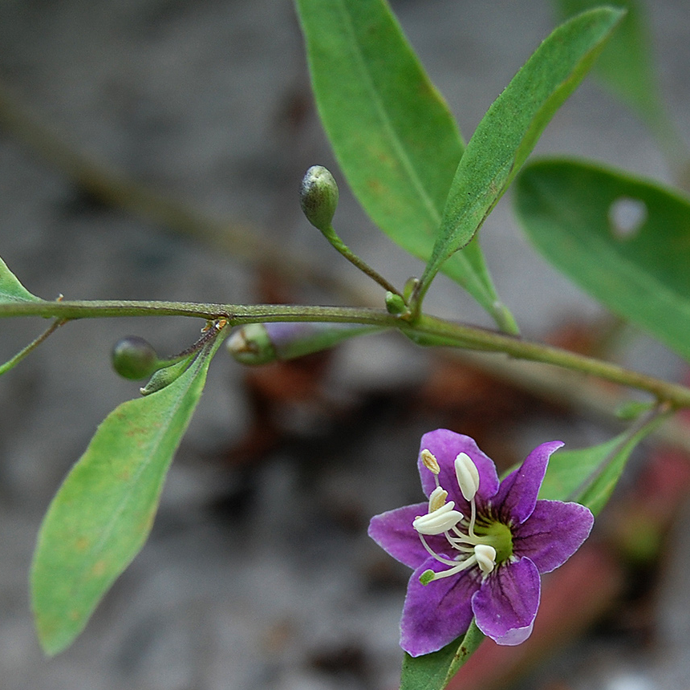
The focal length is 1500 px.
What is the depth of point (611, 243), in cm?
13.0
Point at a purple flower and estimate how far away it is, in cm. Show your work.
Position in the image: (477, 543)
Opposite edges: (430, 651), (542, 444)
Size in the image = √((542 - 430)² + (651 - 444)²) = 235 px
Real size ≈ 1.5 cm
Depth = focal length · real size / size in the image = 1500 · 1.5 / 235 = 9.6 cm
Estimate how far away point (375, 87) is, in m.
0.111
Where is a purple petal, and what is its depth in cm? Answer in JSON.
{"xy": [436, 609], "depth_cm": 9.3}
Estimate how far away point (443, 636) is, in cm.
9.2
